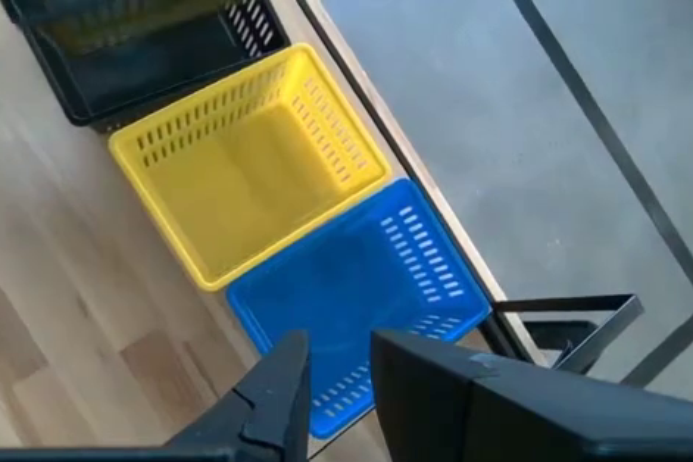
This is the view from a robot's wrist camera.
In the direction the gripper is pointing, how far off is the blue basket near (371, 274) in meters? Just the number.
0.269

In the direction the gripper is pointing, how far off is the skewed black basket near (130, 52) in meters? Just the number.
0.340

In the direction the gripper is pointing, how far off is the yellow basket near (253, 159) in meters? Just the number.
0.291

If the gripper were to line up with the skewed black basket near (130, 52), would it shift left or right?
left

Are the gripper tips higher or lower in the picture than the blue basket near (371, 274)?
lower

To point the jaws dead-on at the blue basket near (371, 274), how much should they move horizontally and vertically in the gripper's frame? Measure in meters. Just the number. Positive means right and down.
[+0.051, +0.088]

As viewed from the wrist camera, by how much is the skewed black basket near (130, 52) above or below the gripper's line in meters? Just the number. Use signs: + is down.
-0.085

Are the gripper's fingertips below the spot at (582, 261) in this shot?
yes

